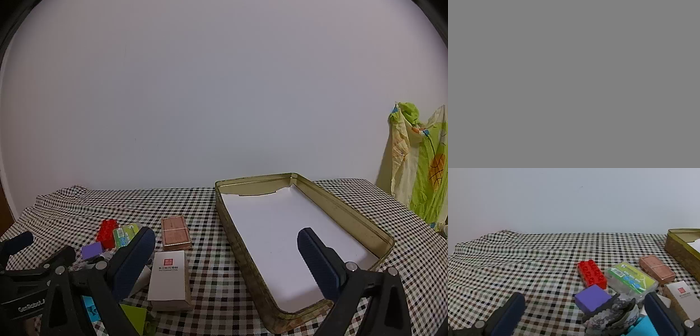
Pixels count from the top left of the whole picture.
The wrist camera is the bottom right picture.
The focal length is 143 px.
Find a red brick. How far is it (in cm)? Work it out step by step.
Pixel: (591, 274)
Edges: (582, 280), (601, 271)
Size in the image = sqrt((601 - 582)^2 + (280 - 271)^2) = 21 px
Actual size: about 3.5 cm
Depth = focal length * actual size / size in the image = 143 * 3.5 / 21 = 23.8 cm
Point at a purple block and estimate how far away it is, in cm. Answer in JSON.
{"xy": [593, 299], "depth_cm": 18.6}
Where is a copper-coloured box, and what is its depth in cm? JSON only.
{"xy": [657, 268], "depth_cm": 23.9}
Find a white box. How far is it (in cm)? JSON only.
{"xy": [686, 299], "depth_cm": 15.7}
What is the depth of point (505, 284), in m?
0.237
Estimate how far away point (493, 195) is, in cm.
37.1
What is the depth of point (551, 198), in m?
0.386
